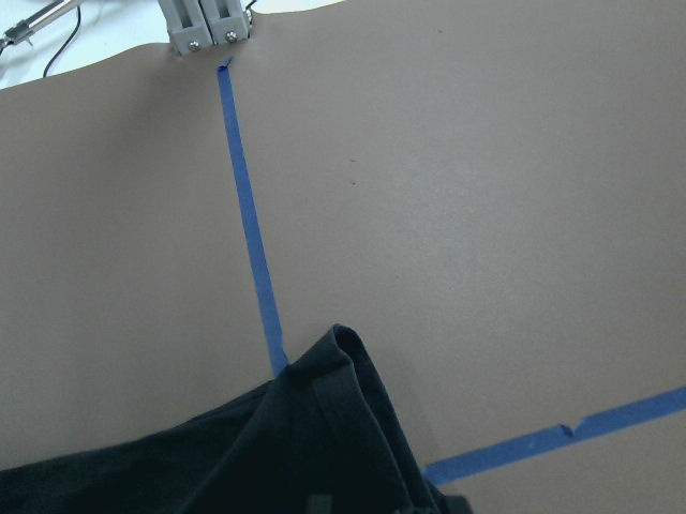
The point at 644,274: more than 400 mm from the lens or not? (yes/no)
No
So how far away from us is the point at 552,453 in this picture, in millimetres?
About 233 mm
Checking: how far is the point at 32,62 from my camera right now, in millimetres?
About 638 mm
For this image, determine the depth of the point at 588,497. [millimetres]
About 221 mm
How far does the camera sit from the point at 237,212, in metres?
About 0.332 m
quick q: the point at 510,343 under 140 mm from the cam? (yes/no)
No
